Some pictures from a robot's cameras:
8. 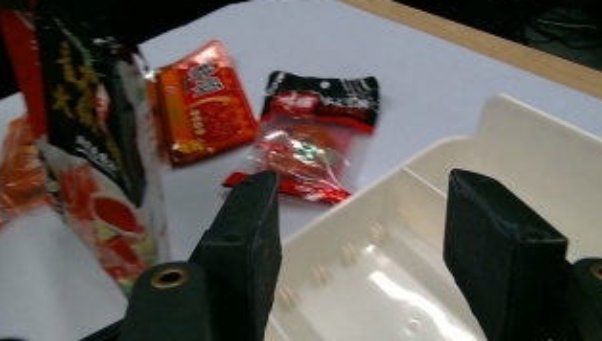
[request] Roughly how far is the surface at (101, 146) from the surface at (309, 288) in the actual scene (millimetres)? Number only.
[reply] 150
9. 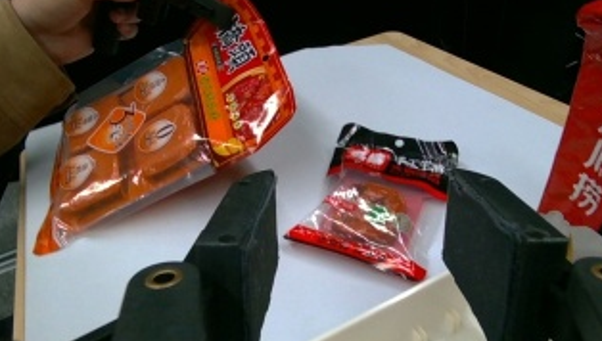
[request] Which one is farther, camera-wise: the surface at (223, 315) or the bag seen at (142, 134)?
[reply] bag seen at (142, 134)
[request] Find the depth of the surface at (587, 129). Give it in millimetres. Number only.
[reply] 198
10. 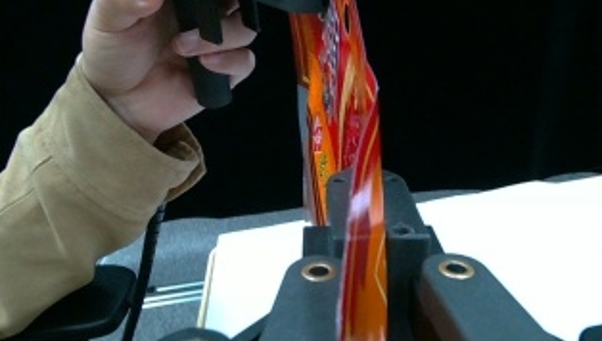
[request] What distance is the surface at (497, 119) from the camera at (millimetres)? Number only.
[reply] 1242
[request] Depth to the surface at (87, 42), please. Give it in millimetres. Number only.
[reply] 260
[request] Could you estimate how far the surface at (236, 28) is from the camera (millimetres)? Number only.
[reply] 247
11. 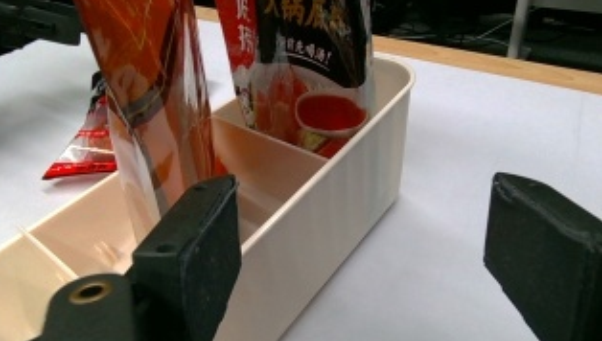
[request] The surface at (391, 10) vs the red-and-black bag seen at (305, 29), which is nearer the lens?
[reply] red-and-black bag seen at (305, 29)
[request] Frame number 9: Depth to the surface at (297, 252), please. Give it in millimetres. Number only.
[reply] 329
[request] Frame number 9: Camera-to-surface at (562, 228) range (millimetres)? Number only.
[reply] 218
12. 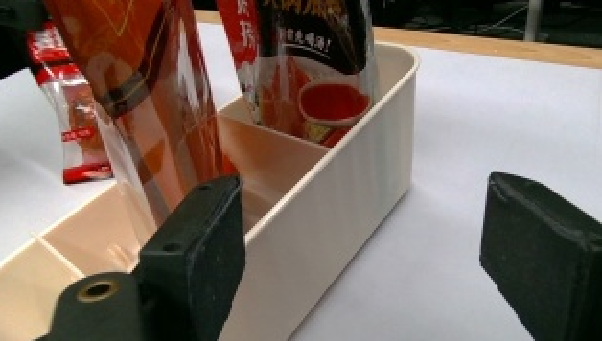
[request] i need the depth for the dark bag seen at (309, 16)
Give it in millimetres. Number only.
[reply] 210
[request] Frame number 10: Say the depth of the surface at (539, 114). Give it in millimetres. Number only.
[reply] 1232
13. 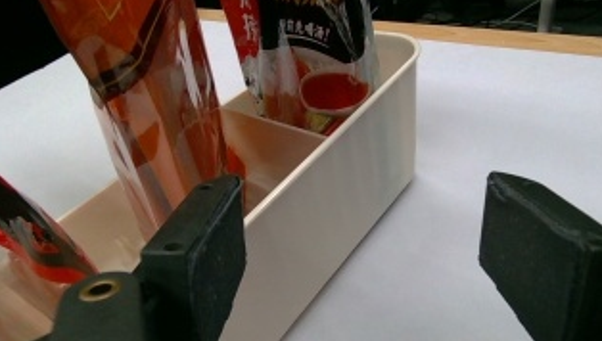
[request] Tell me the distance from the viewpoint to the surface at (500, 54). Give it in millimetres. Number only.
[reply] 372
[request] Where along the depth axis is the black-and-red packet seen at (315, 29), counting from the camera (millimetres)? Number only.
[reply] 212
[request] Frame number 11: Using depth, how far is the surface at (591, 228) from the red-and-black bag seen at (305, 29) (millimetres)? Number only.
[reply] 178
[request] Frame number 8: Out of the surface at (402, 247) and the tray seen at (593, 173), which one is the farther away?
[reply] surface at (402, 247)
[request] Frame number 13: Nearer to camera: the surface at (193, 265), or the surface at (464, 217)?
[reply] surface at (193, 265)
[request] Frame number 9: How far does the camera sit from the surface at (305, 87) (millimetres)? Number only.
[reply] 550
